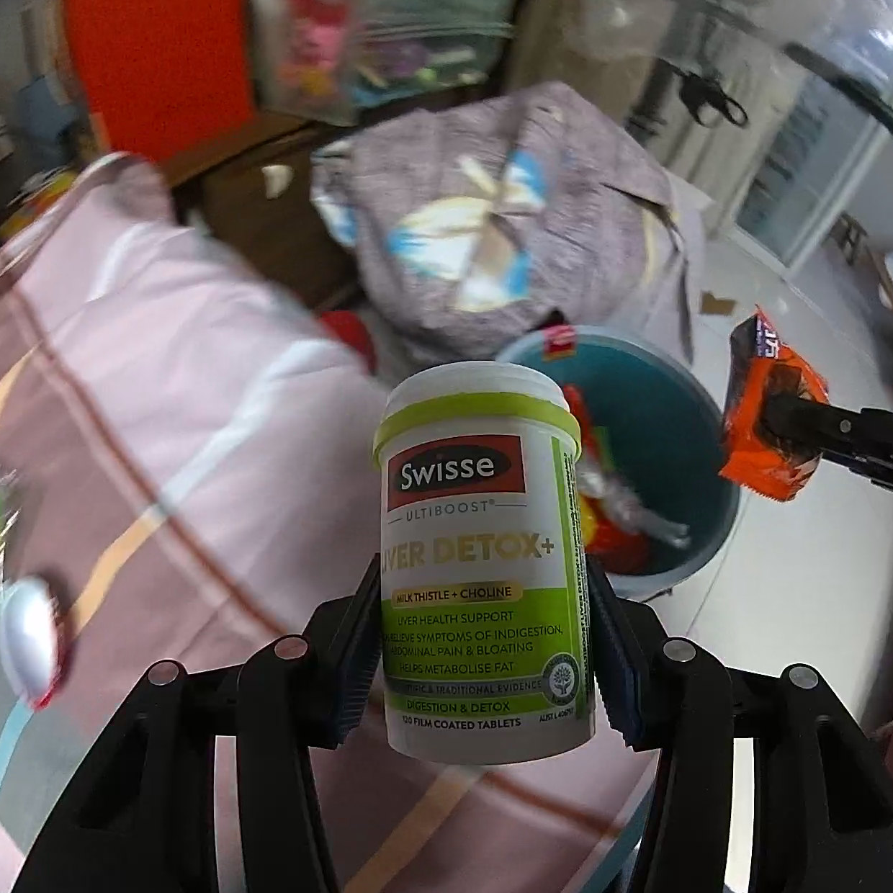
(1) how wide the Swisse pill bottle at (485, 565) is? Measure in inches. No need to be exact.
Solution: About 2 inches
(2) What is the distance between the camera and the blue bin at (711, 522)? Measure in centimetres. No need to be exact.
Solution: About 32 centimetres
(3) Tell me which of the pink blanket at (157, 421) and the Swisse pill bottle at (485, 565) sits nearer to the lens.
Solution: The Swisse pill bottle
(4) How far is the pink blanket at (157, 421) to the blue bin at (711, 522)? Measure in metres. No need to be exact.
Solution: About 0.40 metres
